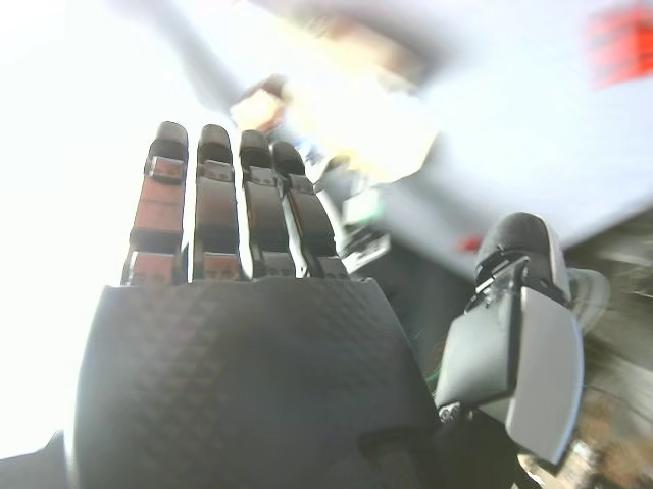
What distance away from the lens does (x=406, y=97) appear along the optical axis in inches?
14.46
